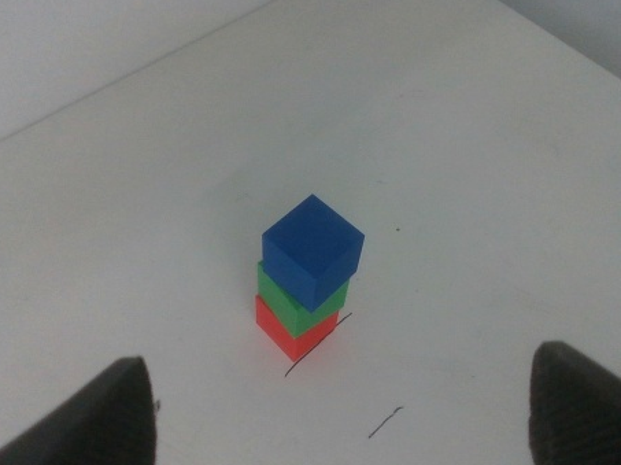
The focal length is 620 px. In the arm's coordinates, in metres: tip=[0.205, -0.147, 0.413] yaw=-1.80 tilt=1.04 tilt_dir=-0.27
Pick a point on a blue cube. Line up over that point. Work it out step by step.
Blue cube: pixel (314, 248)
Going straight down, the gripper lands: below the picture
Error right in the picture ~ -0.001 m
Error up in the picture ~ 0.198 m
Picture right, in the arm's axes = (cos(yaw), sin(yaw)) = (cos(-1.80), sin(-1.80)) = (-0.227, -0.974)
Picture up, in the arm's axes = (-sin(yaw), cos(yaw)) = (0.974, -0.227)
Move = error right * picture right + error up * picture up = -0.001 * (-0.227, -0.974) + 0.198 * (0.974, -0.227) = (0.193, -0.044) m
Target = tip + move = (0.205, -0.147) + (0.193, -0.044) = (0.398, -0.191) m
Length of the move = sqrt(0.193**2 + (-0.044)**2) = 0.198 m
Already lined up (within 0.02 m)? 0.198 >= 0.02, so no
